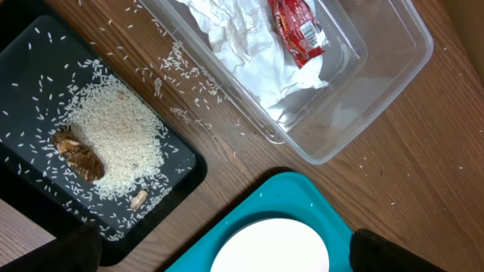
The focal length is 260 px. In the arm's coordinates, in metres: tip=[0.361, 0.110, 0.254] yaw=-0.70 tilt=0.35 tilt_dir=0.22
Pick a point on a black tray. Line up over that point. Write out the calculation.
Black tray: pixel (6, 64)
Where the gripper would land: (185, 138)
Gap right in the image ~ -0.191 m
Gap up in the image ~ 0.087 m
Image right, in the arm's axes = (cos(yaw), sin(yaw)) = (cos(-0.70), sin(-0.70)) = (0.765, -0.644)
Image up, in the arm's axes = (-sin(yaw), cos(yaw)) = (0.644, 0.765)
Move = gap right * image right + gap up * image up = -0.191 * (0.765, -0.644) + 0.087 * (0.644, 0.765) = (-0.090, 0.190) m
Goal = tip + move = (0.361, 0.110) + (-0.090, 0.190) = (0.271, 0.300) m
Length of the move = sqrt((-0.090)**2 + 0.190**2) = 0.210 m
Already lined up (within 0.02 m)? 0.210 >= 0.02, so no
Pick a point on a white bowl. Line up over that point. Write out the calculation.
White bowl: pixel (271, 258)
Where the gripper would land: (185, 138)
Gap right in the image ~ 0.125 m
Gap up in the image ~ -0.186 m
Image right, in the arm's axes = (cos(yaw), sin(yaw)) = (cos(-0.70), sin(-0.70)) = (0.765, -0.644)
Image up, in the arm's axes = (-sin(yaw), cos(yaw)) = (0.644, 0.765)
Move = gap right * image right + gap up * image up = 0.125 * (0.765, -0.644) + (-0.186) * (0.644, 0.765) = (-0.024, -0.223) m
Goal = tip + move = (0.361, 0.110) + (-0.024, -0.223) = (0.337, -0.113) m
Length of the move = sqrt((-0.024)**2 + (-0.223)**2) = 0.224 m
Already lined up (within 0.02 m)? 0.224 >= 0.02, so no
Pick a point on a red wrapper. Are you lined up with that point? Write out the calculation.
Red wrapper: pixel (300, 31)
Where the gripper would land: (185, 138)
Gap right in the image ~ 0.138 m
Gap up in the image ~ 0.132 m
Image right, in the arm's axes = (cos(yaw), sin(yaw)) = (cos(-0.70), sin(-0.70)) = (0.765, -0.644)
Image up, in the arm's axes = (-sin(yaw), cos(yaw)) = (0.644, 0.765)
Move = gap right * image right + gap up * image up = 0.138 * (0.765, -0.644) + 0.132 * (0.644, 0.765) = (0.191, 0.012) m
Goal = tip + move = (0.361, 0.110) + (0.191, 0.012) = (0.552, 0.122) m
Length of the move = sqrt(0.191**2 + 0.012**2) = 0.191 m
Lined up (within 0.02 m)? 0.191 >= 0.02, so no
